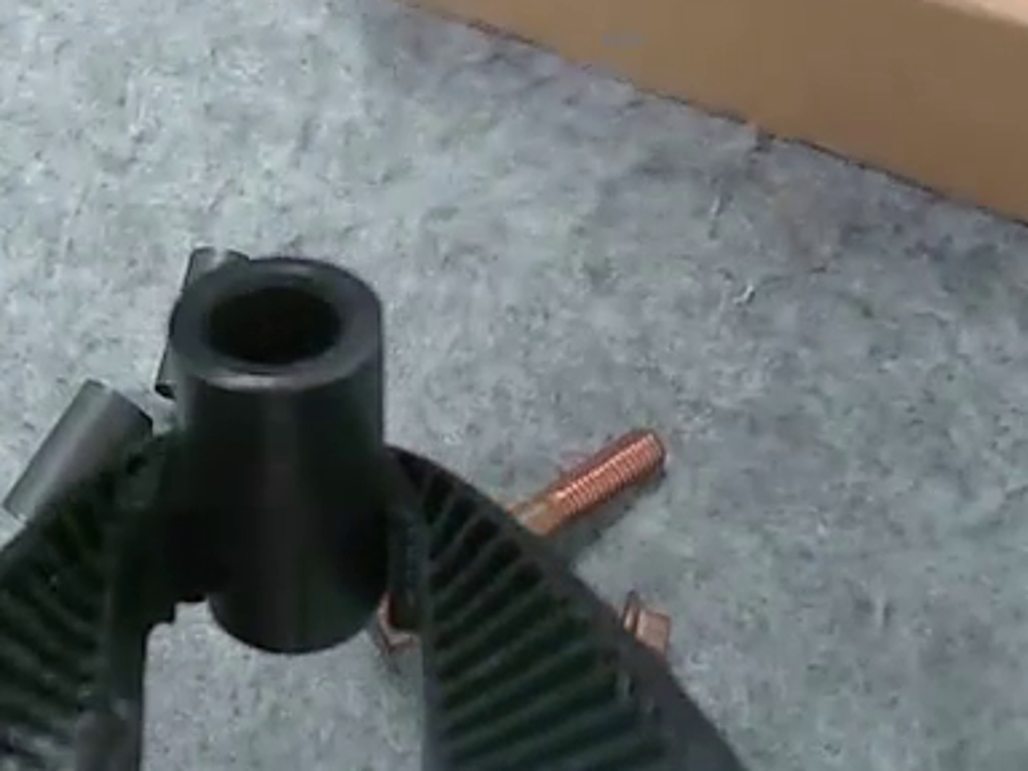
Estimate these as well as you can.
the black sleeve camera depth = 11.2 centimeters
the black sleeve est. width = 2.0 centimeters
the black sleeve longest visible dimension = 4.2 centimeters
